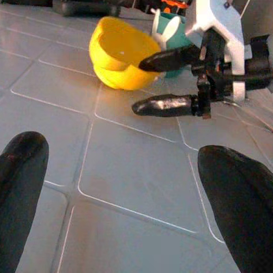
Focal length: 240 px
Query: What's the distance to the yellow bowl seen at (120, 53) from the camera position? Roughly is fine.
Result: roughly 32 centimeters
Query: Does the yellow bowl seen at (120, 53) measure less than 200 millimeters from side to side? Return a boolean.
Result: true
